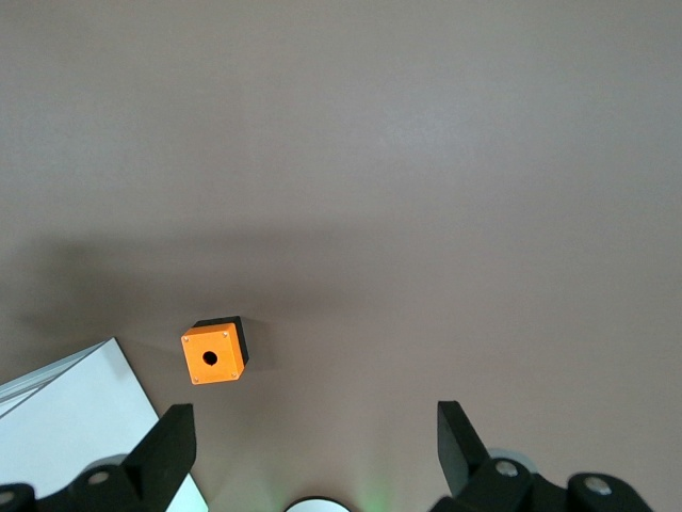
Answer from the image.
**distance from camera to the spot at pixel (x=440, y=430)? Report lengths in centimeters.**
14.3 centimeters

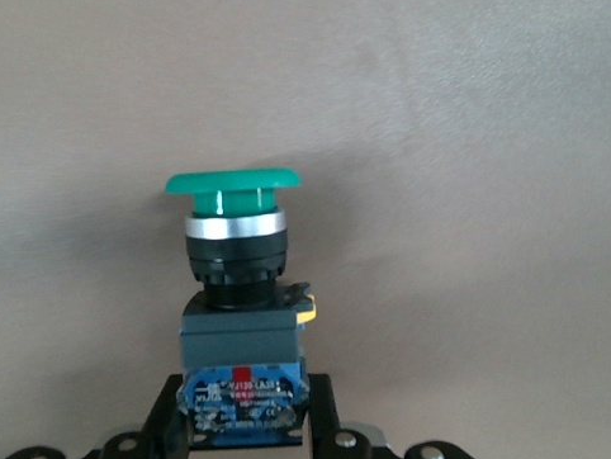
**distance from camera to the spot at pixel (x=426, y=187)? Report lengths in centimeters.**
17.6 centimeters

